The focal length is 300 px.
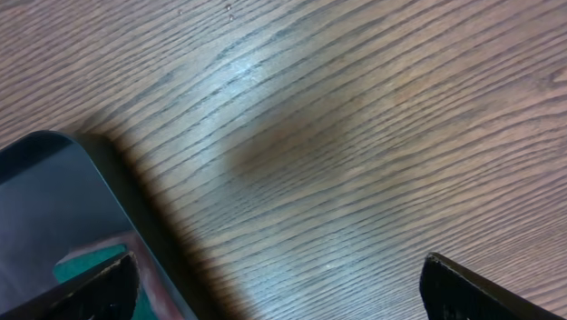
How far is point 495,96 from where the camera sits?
21.2cm

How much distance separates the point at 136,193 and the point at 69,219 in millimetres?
61

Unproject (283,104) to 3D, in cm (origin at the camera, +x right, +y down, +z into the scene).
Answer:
(0.0, -3.9, 20.8)

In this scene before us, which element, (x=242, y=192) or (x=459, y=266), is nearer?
(x=459, y=266)

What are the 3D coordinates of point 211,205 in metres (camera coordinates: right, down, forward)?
(-0.054, 0.034, 0.223)

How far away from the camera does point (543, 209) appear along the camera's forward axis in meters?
0.233

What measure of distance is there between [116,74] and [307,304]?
0.751ft

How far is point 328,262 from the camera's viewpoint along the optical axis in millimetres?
236

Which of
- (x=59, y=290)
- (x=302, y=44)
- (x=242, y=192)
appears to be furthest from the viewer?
(x=242, y=192)

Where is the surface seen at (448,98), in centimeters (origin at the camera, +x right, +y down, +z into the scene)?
(11.8, -4.4, 21.1)

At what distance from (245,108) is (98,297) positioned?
153 mm

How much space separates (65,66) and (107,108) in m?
0.038

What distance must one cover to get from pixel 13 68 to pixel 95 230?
0.126m

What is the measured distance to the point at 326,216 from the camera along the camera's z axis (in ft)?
0.747

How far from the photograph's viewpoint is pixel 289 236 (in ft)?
0.756

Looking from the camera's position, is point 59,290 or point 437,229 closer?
point 59,290

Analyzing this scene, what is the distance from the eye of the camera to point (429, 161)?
22.1cm

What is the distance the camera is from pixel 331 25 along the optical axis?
0.198m

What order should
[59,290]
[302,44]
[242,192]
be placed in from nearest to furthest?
[59,290] → [302,44] → [242,192]

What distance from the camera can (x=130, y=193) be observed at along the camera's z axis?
20.1 cm

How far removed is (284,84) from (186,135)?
79 millimetres

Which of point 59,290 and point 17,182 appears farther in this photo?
point 17,182

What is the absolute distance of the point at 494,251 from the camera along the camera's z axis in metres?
0.239
